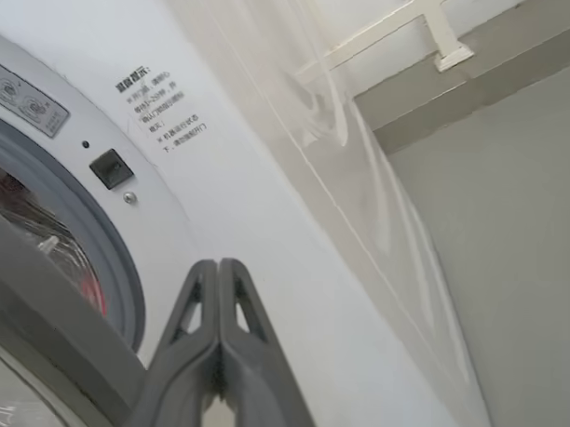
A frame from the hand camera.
- the depth at the white washer at <259, 143>?
a: 25.5 cm
b: 51.1 cm
- a
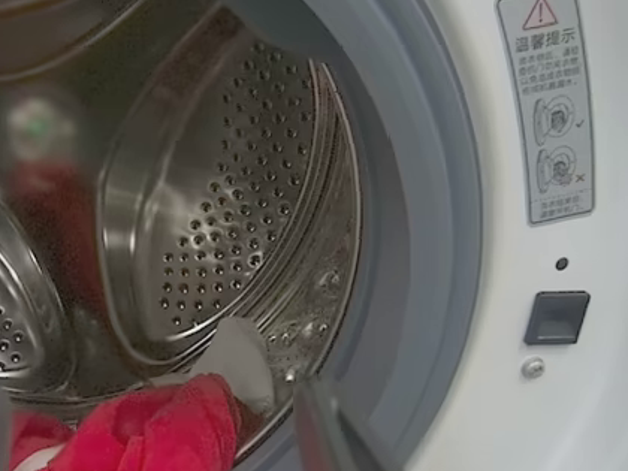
- the depth at the surface at <380, 151>?
a: 27.7 cm
b: 49.9 cm
- a
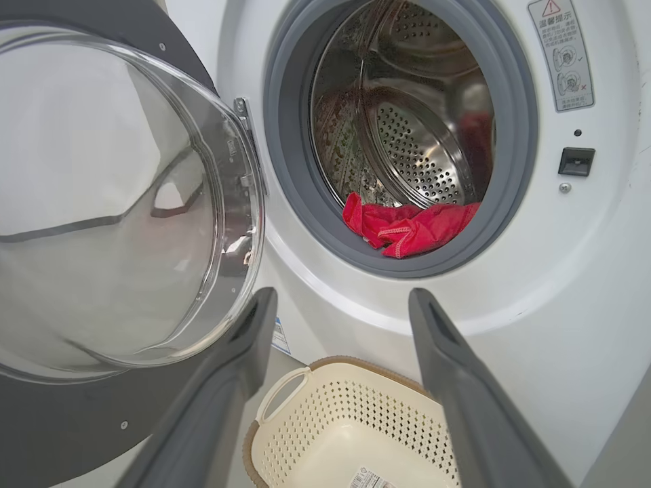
- the depth at the clothes at <409, 227>?
a: 31.6 cm
b: 46.8 cm
- b
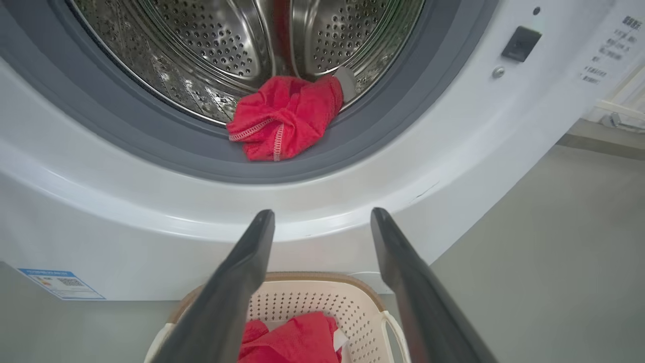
- the depth at the white washing machine at <100, 212>?
a: 47.0 cm
b: 24.8 cm
- b
